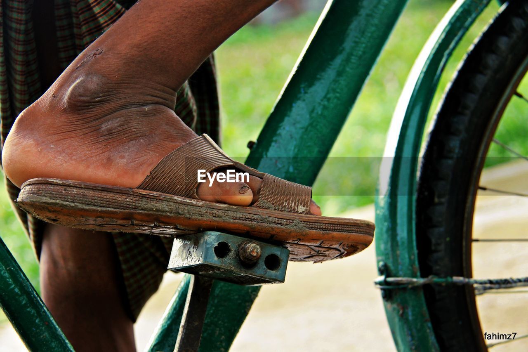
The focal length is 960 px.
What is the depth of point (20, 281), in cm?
74.0
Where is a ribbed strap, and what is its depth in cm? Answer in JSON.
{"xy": [211, 159], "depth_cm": 74.4}
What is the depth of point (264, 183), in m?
0.76
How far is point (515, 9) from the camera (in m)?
0.94
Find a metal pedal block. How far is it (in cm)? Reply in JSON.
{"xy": [229, 258], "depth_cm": 72.5}
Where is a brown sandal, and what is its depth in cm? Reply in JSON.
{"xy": [194, 213], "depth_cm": 71.5}
